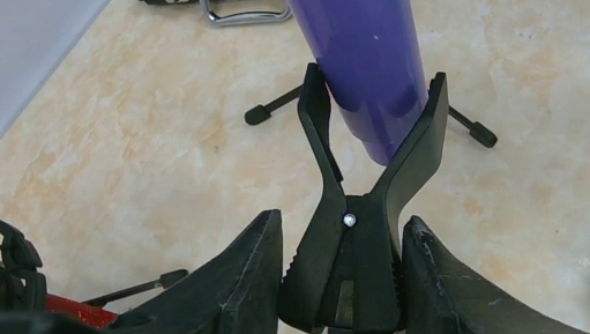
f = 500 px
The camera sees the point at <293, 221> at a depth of 40.2 centimeters.
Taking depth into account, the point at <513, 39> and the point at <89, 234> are 41.1 centimeters apart.
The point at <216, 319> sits 7.6 centimeters from the camera.
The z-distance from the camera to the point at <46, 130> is 55.9 centimeters.
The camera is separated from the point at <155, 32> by 56.8 centimeters.
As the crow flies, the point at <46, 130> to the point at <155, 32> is 15.6 centimeters.
